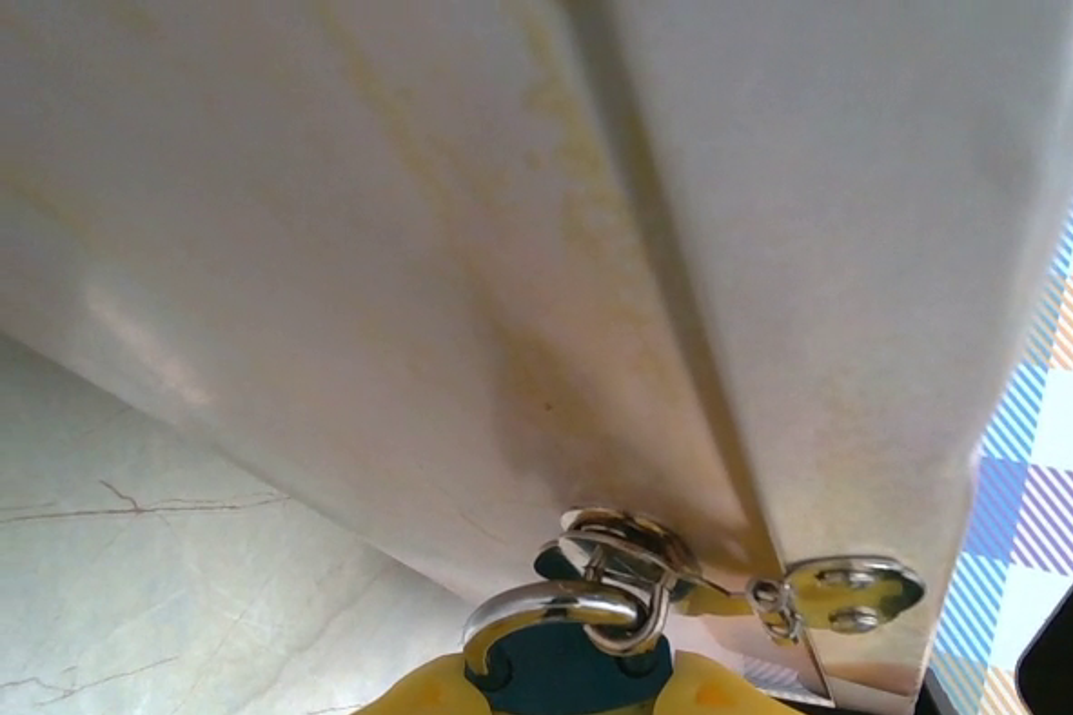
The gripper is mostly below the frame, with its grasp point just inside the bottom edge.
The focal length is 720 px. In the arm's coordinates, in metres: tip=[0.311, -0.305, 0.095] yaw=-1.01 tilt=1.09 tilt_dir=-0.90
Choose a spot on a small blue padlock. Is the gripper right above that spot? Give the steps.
Small blue padlock: pixel (570, 703)
Going straight down, the gripper lands at: (205, 573)
Offset right in the picture ≈ -0.007 m, ignoring height (the point only appears right of the landing spot because of the viewpoint)
Offset up in the picture ≈ 0.007 m, ignoring height (the point only appears below the landing spot because of the viewpoint)
Picture right, in the arm's axes = (cos(yaw), sin(yaw)) = (cos(-1.01), sin(-1.01)) = (0.532, -0.847)
Picture up, in the arm's axes = (-sin(yaw), cos(yaw)) = (0.847, 0.532)
Move = offset right * picture right + offset up * picture up = -0.007 * (0.532, -0.847) + 0.007 * (0.847, 0.532) = (0.002, 0.010) m
Goal = tip + move = (0.311, -0.305) + (0.002, 0.010) = (0.313, -0.295) m
Distance to move = sqrt(0.002^2 + 0.010^2) = 0.010 m
Lined up (within 0.02 m)? 0.010 < 0.02, so yes
